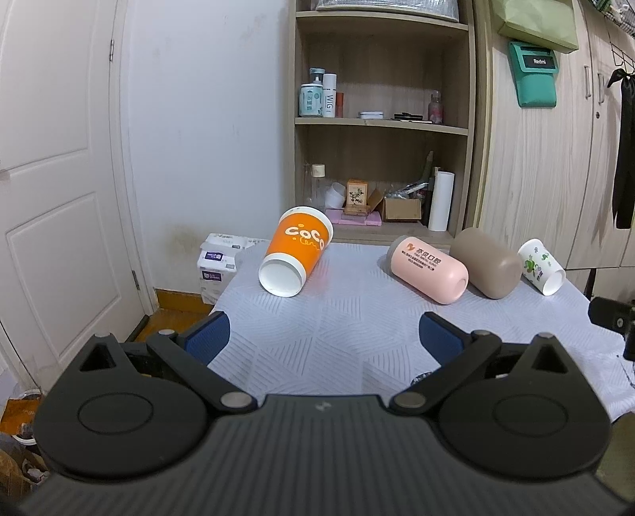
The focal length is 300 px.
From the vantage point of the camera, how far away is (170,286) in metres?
1.43

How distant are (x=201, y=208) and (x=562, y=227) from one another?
1.40 metres

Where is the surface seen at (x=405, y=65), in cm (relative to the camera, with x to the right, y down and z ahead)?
(29.5, -62.7, 87.3)

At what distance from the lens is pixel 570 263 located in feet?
2.38

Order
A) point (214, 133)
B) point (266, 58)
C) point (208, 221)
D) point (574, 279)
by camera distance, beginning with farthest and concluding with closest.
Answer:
point (208, 221)
point (214, 133)
point (266, 58)
point (574, 279)

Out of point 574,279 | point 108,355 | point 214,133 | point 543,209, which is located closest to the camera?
point 108,355

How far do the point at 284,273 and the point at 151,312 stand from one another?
1.40 metres

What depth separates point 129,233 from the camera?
1215mm

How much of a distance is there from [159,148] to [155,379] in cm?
135.3

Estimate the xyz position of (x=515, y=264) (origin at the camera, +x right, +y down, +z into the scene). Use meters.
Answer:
(0.274, 0.029, 0.352)

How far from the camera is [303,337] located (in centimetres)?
31.3

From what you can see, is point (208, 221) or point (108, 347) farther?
point (208, 221)

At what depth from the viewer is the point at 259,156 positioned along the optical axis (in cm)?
112.4

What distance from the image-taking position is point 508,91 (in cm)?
57.0

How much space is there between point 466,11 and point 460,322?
80.3 cm

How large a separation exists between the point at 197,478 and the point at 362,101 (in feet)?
3.52

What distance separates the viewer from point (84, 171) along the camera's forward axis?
879 millimetres

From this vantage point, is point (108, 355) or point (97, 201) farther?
point (97, 201)

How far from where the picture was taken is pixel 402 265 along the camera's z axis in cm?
40.5

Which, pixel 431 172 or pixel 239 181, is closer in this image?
pixel 431 172

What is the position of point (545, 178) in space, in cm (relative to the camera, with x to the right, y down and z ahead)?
(62.8, -18.4, 64.0)

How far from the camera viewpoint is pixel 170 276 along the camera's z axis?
1.40 metres

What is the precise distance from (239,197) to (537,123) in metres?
1.11
